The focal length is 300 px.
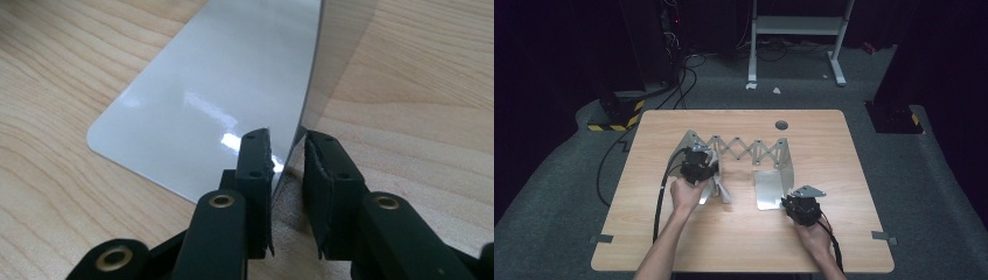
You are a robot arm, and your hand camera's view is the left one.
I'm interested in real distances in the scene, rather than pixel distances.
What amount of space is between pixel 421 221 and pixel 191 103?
0.103 meters

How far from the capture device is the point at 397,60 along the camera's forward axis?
14.1cm

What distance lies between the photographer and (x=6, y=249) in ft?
0.350

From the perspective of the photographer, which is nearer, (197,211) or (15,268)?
(197,211)

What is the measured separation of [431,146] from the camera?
11.5 centimetres

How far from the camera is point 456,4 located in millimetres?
160

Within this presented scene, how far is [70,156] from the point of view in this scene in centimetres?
12.5

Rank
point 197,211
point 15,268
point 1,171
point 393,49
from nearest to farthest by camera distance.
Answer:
1. point 197,211
2. point 15,268
3. point 1,171
4. point 393,49

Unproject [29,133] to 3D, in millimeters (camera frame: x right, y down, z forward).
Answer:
(-94, -3, 133)

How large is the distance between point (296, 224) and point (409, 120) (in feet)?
0.220

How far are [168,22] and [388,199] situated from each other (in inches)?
5.82

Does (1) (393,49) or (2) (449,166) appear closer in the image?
(2) (449,166)

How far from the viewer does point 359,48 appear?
0.482 ft

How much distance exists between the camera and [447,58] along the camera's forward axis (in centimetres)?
14.0

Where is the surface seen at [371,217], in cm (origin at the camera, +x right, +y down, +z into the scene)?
(2.7, 1.7, 6.2)

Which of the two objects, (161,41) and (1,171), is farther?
(161,41)

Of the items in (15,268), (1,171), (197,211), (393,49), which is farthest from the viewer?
(393,49)

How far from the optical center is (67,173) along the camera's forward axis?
0.121 m

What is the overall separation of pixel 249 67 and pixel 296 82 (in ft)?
0.081

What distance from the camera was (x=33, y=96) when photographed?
0.145m

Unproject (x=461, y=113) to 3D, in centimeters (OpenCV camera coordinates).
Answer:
(9.3, -1.1, 12.2)

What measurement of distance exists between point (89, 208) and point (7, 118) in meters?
0.065

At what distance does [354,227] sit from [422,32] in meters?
0.128
